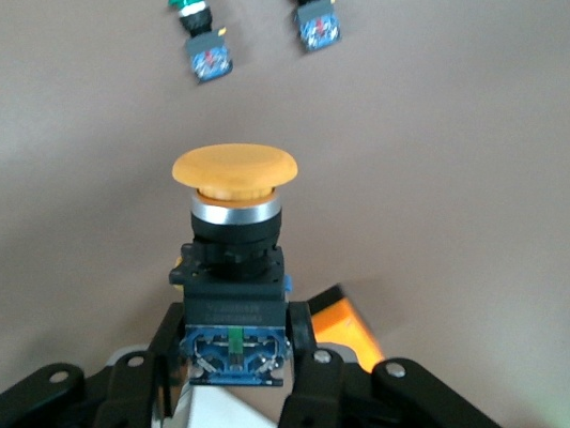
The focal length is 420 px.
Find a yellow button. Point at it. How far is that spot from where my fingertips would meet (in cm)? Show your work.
Where the fingertips would meet: pixel (238, 323), depth: about 16.4 cm
Yellow button: pixel (237, 171), depth: about 13.2 cm
Ahead = object depth - fingertip depth = 13.2 - 16.4 = -3.2 cm
Right of the fingertips: about 0.2 cm
Down from the fingertips: about -6.0 cm
Straight-line distance = sqrt(ahead^2 + right^2 + down^2) = sqrt((-3.2)^2 + 0.2^2 + (-6.0)^2) = 6.8 cm
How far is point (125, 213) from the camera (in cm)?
45.6
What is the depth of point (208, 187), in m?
0.131
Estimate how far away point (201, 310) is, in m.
0.136
